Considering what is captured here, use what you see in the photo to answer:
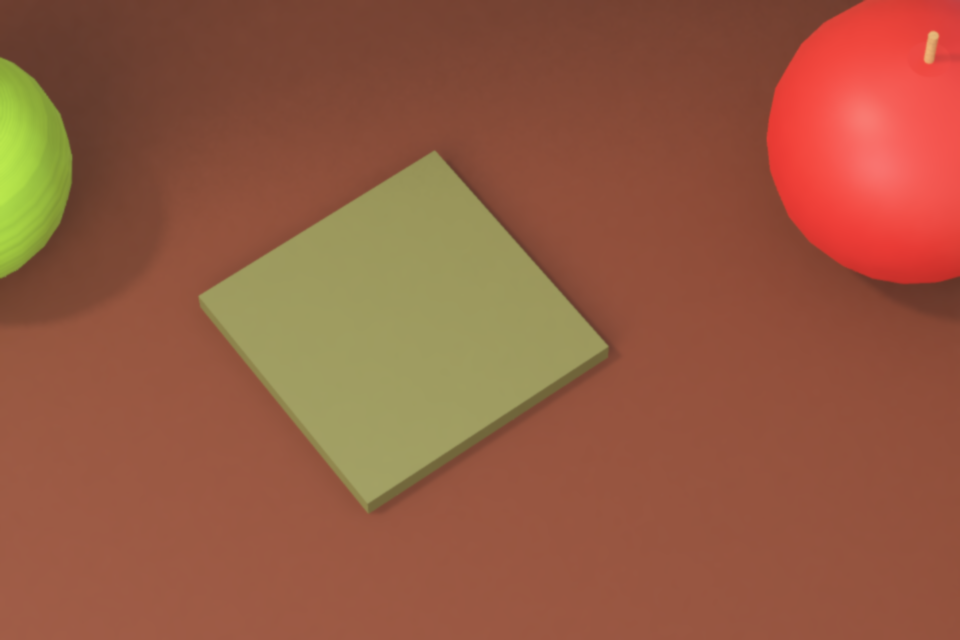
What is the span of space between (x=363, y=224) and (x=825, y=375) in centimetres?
13.0

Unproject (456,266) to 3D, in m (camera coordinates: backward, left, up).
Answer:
(-0.837, 0.006, 0.014)

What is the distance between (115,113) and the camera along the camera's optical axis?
871mm

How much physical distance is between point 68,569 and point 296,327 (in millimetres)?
88

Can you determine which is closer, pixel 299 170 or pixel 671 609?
pixel 671 609

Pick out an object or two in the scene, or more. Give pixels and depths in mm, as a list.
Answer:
- tile (402, 330): 827 mm

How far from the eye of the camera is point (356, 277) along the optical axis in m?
0.836

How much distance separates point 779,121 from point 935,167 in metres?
0.047

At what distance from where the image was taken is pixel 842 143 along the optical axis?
79.1 cm

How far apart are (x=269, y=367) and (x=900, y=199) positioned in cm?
17.0

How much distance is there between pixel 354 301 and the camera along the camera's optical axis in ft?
2.730

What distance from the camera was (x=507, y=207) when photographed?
0.854 meters

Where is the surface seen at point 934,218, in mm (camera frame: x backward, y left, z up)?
(-790, -114, 26)

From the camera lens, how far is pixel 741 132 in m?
0.865

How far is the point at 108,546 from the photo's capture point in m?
0.802

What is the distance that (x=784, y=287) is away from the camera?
83.9 cm

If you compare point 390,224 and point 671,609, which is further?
point 390,224
